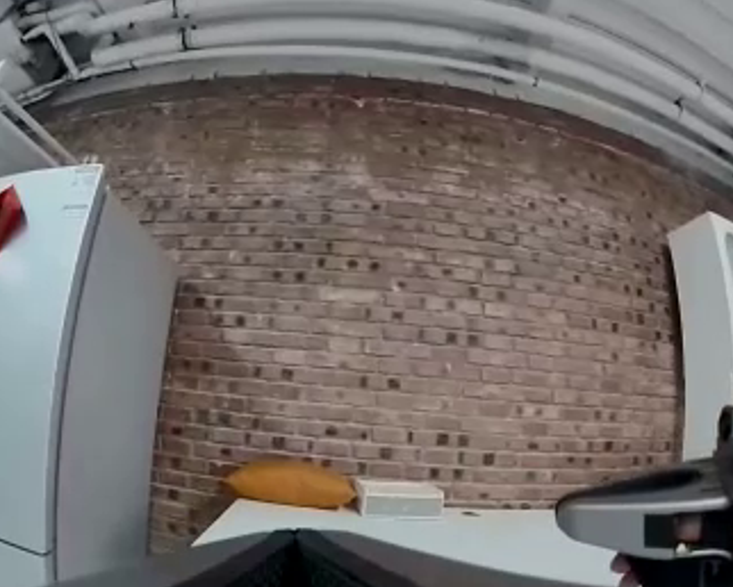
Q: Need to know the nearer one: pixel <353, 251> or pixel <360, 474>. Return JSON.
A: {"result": "pixel <360, 474>"}
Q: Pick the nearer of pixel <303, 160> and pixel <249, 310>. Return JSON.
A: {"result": "pixel <249, 310>"}
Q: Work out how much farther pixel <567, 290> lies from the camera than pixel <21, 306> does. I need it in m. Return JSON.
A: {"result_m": 0.89}
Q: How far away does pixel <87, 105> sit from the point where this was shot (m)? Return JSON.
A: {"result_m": 1.44}
